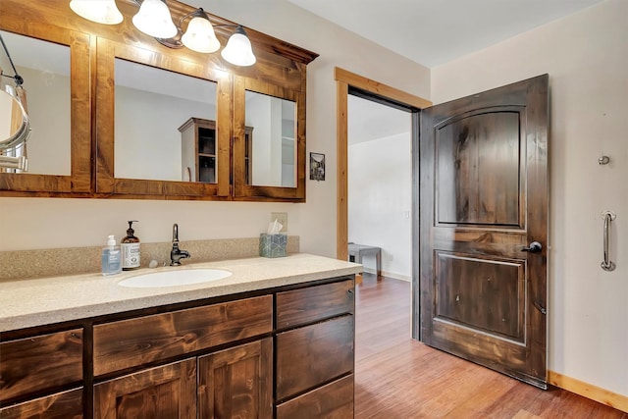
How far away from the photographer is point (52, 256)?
124 cm

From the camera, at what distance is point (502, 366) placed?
2.17 meters

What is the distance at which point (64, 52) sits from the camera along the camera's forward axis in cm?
121

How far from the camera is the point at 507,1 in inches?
72.8

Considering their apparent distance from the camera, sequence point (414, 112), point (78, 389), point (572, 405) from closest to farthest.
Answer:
point (78, 389)
point (572, 405)
point (414, 112)

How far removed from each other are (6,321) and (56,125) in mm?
786

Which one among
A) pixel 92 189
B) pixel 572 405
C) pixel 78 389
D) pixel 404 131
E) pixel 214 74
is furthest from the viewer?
pixel 404 131

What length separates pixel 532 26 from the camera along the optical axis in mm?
2117

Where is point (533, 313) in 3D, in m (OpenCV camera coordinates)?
(1.45, 0.69, 2.03)

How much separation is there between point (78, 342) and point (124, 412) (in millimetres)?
268

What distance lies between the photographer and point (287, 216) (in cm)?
188

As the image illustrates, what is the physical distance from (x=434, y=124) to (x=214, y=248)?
203 cm

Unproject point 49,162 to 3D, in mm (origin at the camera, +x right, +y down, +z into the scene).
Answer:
(-1022, -182, 1187)

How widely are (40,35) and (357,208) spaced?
203 inches

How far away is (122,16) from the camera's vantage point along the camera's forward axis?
128cm

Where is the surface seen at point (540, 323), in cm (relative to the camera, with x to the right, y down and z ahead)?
(147, 74, 200)

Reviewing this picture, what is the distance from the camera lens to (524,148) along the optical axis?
6.77 feet

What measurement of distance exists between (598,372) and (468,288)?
831mm

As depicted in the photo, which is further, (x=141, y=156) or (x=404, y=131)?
(x=404, y=131)

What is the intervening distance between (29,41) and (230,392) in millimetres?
1518

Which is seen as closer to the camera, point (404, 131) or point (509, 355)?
point (509, 355)

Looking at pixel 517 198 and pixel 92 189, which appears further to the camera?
pixel 517 198

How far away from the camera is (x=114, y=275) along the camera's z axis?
1246 mm
